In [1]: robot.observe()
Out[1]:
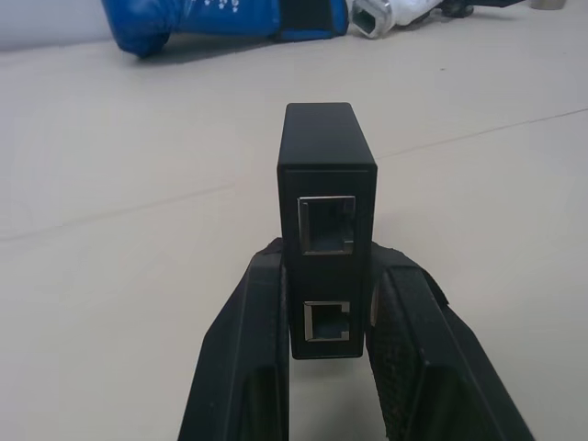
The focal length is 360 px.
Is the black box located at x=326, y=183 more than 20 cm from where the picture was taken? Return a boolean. false
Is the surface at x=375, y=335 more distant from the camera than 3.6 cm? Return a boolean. true
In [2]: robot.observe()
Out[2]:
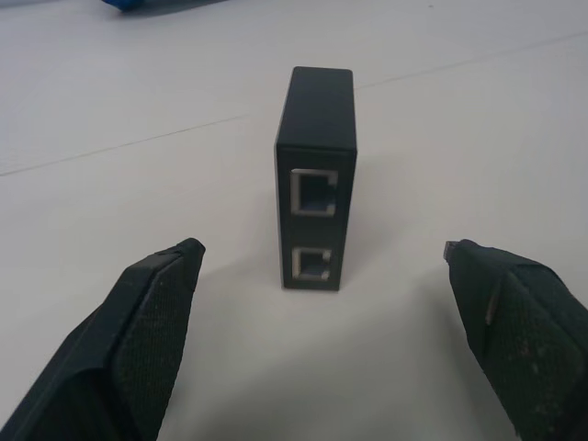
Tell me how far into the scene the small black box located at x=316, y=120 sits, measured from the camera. ~9.2 cm
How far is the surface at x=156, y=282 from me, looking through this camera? ~7.1 cm
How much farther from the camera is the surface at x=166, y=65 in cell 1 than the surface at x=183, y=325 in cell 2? 31.7 cm
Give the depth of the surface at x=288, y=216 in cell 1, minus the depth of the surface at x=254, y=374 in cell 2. -2.1 cm
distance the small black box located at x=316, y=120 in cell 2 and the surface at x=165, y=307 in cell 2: ~5.7 cm
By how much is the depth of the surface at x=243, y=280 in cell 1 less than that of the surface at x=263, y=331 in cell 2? 3.5 cm
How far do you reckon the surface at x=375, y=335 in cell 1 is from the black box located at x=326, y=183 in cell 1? ~3.5 cm
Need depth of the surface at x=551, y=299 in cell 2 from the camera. ~6.3 cm
